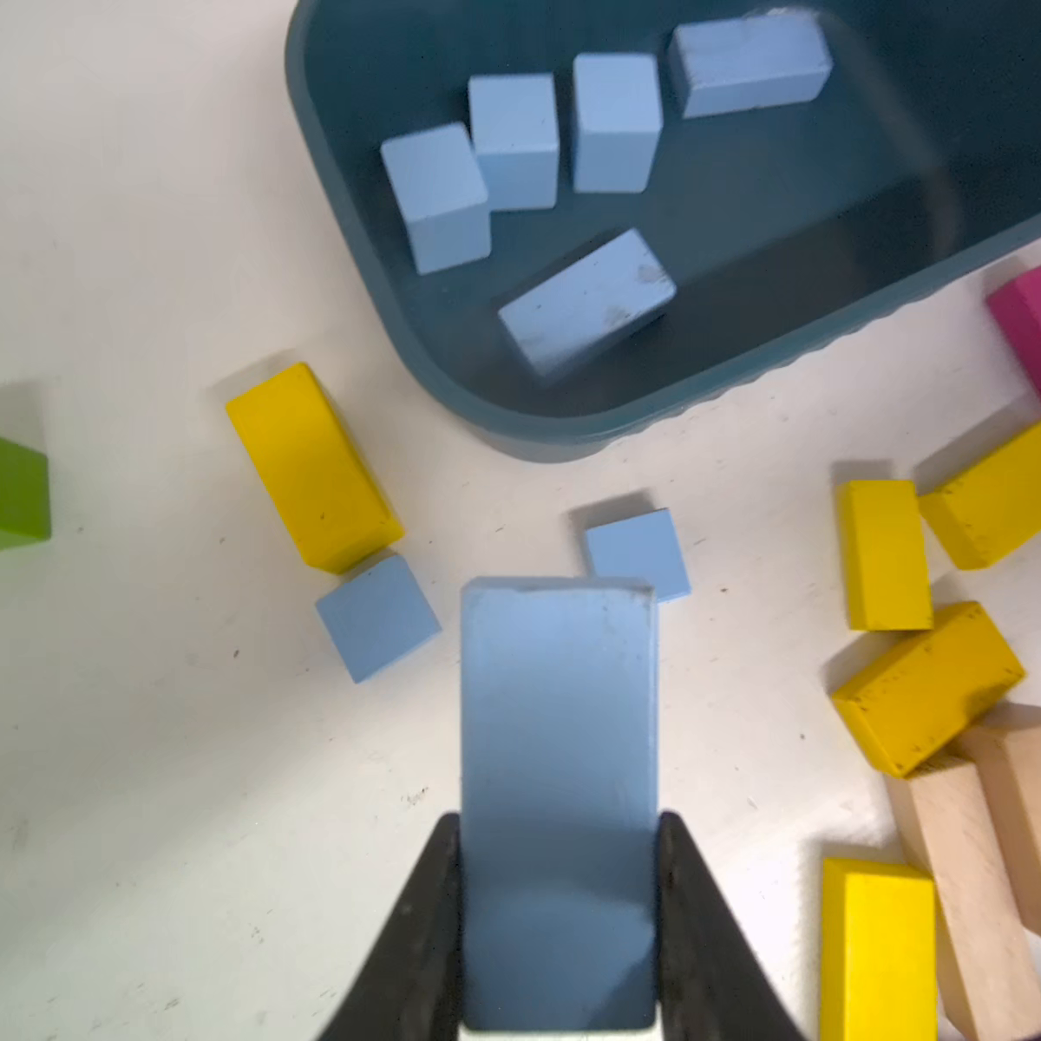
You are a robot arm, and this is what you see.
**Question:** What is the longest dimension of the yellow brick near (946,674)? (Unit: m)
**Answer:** 0.061 metres

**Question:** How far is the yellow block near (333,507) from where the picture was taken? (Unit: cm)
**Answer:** 18.0 centimetres

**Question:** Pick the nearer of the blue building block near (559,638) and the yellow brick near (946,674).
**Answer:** the blue building block

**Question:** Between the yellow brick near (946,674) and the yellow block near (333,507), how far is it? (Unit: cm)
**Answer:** 20.8 centimetres

